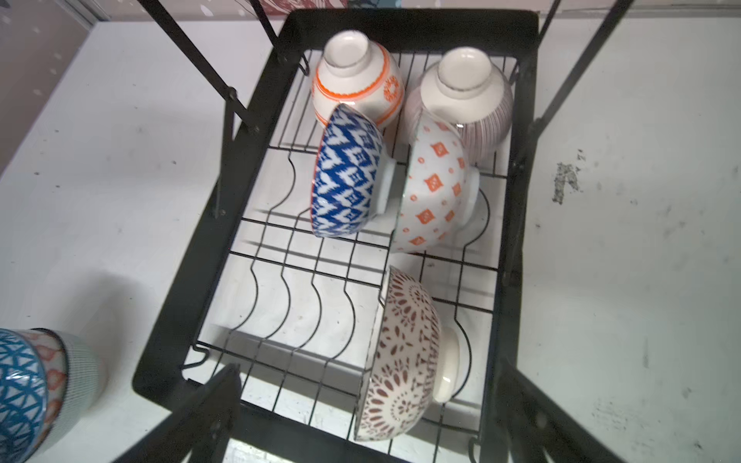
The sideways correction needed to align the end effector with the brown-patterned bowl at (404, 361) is 0.9 inches to the right.
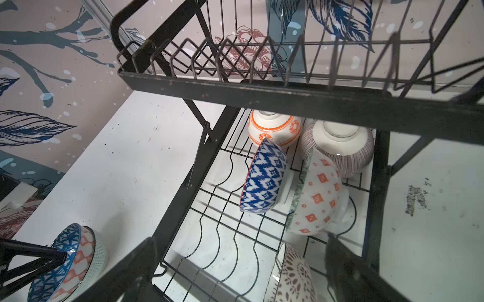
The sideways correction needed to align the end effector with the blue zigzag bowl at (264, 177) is 1.3 inches to the right.
